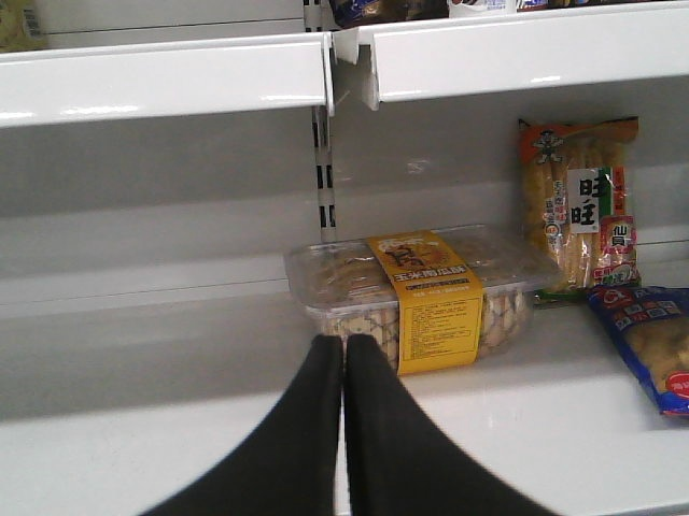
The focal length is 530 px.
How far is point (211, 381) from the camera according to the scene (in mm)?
511

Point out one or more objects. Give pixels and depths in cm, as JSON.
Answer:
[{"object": "yellow label", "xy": [425, 291], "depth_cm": 44.9}, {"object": "snack bag", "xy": [576, 198], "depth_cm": 58.9}, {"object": "blue packet", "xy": [651, 344], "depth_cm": 46.7}]

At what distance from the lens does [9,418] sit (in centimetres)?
48.6

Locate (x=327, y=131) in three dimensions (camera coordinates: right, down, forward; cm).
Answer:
(-2.0, -12.7, 60.7)

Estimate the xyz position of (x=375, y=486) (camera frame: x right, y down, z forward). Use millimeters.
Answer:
(4, 29, 64)

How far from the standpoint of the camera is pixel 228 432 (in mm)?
440

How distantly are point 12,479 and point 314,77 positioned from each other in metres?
0.39

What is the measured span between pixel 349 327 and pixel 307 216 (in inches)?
8.43

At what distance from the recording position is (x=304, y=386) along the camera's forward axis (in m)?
0.09

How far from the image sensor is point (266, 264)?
2.183 feet

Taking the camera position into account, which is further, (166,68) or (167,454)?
(167,454)

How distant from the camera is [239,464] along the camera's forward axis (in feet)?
0.22

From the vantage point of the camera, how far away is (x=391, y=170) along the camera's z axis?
0.63 meters

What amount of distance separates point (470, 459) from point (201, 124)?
57.4 cm

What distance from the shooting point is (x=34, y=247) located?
0.64m

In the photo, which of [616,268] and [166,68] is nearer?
[166,68]

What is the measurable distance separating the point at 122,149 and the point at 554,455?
52.3cm

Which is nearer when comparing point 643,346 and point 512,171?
point 643,346
